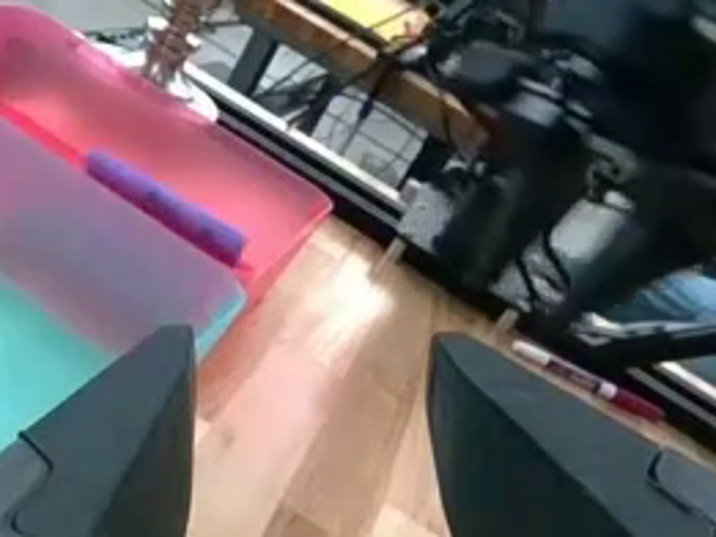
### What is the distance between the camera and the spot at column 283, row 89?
It's 2.12 meters away.

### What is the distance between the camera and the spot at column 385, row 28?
It's 2.02 meters away.

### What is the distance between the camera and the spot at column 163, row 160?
It's 0.58 meters away.

